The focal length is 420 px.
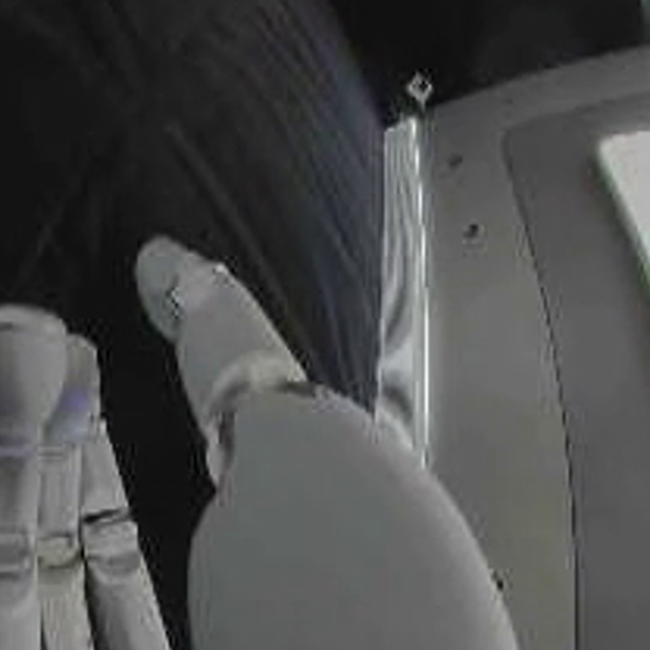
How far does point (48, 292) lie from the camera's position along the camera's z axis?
0.540 meters

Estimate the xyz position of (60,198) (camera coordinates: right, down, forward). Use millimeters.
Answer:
(-409, -186, 587)

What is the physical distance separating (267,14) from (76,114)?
3.680 ft

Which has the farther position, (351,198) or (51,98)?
(351,198)

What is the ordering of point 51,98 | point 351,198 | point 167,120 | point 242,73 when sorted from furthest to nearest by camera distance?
point 351,198
point 242,73
point 167,120
point 51,98

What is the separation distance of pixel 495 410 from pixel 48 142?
156.0 cm

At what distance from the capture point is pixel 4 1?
1.720 feet

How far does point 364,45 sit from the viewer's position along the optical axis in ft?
8.966

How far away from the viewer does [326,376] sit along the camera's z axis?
4.666 feet

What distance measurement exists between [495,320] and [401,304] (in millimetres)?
482

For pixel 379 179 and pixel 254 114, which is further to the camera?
pixel 379 179

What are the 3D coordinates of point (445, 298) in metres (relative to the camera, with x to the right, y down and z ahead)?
(0.561, -0.109, 1.999)

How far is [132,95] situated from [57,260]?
14.93 inches

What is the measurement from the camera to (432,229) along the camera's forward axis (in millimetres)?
2283

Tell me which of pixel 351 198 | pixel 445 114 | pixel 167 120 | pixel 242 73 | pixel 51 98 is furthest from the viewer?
pixel 445 114

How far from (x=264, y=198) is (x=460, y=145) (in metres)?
1.732

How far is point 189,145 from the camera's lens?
0.934 metres

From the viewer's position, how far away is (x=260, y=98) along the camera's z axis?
1.321 m

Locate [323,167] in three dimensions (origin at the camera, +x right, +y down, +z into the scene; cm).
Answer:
(1.2, -50.7, 171.2)

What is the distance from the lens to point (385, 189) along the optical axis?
2.694 metres

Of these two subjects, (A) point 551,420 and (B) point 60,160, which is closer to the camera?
(B) point 60,160

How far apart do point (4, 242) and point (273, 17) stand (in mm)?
1424

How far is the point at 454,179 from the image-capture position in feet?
7.855
